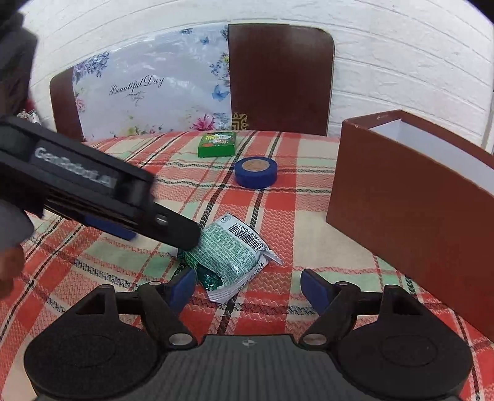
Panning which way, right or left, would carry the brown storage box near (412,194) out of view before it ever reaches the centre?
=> Left.
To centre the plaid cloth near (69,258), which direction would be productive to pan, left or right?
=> Left.
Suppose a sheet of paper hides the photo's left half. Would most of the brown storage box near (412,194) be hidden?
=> No.
